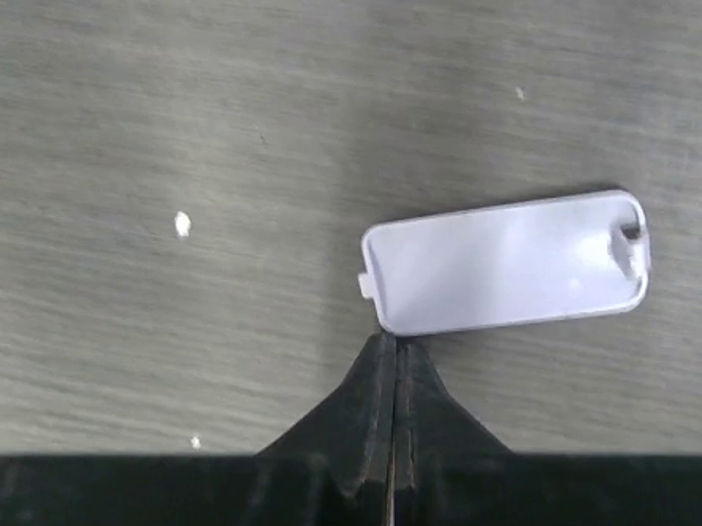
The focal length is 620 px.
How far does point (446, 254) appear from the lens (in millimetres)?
137

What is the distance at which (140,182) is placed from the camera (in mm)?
148

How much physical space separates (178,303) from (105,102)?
4.9cm

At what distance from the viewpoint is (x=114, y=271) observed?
6.21 inches

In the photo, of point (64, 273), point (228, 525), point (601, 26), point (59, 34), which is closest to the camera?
point (228, 525)

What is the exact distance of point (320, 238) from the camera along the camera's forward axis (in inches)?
5.66

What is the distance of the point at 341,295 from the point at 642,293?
6.8cm

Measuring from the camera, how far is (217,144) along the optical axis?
0.141 metres

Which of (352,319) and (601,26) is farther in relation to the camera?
(352,319)

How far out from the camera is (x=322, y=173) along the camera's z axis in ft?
0.454

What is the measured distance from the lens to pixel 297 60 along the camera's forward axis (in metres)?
0.131

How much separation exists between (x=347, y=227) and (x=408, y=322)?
2.7cm

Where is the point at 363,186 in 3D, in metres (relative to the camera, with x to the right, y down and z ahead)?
(0.003, -0.017, 0.138)

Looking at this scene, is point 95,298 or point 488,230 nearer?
point 488,230

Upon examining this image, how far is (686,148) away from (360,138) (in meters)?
0.067

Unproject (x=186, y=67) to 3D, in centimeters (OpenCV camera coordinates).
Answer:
(-3.5, -4.2, 13.6)

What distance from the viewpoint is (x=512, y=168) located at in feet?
0.425

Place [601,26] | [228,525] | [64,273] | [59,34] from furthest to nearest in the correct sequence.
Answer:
[64,273] → [59,34] → [601,26] → [228,525]

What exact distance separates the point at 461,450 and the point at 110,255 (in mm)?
109

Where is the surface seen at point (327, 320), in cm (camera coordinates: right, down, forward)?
(-0.5, 1.4, 15.1)

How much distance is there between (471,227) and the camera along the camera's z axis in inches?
5.28

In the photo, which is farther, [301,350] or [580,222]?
[301,350]

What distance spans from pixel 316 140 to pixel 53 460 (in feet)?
0.352
